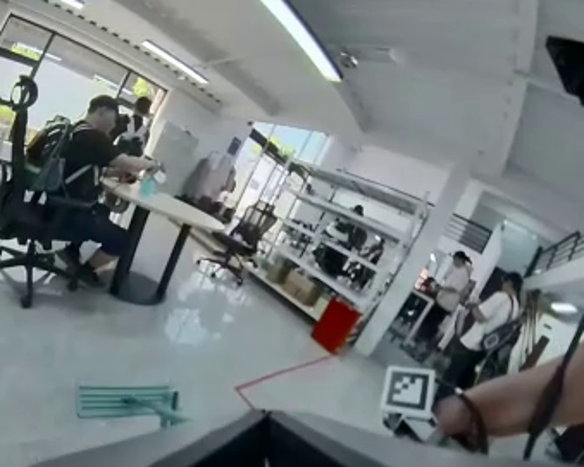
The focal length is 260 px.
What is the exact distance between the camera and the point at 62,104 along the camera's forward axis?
122.89 inches

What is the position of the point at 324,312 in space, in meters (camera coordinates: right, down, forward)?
(0.302, 0.696, 2.241)

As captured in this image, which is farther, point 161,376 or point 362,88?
point 362,88

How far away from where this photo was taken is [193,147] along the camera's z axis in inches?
186.21

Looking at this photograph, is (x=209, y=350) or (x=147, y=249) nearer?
(x=209, y=350)

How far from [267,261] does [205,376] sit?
202.3cm

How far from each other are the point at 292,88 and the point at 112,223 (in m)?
2.826

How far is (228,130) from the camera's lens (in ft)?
16.796

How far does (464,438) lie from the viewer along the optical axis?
23.1 cm

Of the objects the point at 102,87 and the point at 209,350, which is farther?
the point at 102,87

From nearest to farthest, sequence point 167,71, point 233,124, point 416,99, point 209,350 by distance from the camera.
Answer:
point 209,350
point 416,99
point 167,71
point 233,124

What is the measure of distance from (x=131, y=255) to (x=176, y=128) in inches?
146.37

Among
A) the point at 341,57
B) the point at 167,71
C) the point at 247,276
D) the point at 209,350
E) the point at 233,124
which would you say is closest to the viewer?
the point at 209,350

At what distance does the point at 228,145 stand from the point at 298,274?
3.609m

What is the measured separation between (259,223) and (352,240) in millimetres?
1055

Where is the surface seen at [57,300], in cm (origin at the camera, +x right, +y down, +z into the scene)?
(-125.5, 30.0, 104.5)

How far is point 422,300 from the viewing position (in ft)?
9.331

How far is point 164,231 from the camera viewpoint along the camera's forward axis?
3.231m

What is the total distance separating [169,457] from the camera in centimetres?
5.1

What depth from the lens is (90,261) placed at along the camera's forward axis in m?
1.315

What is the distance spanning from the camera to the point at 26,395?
0.504 m

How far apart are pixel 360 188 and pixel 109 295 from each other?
257.1 cm

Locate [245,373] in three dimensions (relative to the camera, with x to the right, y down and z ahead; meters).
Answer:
(-0.260, 0.798, 1.331)
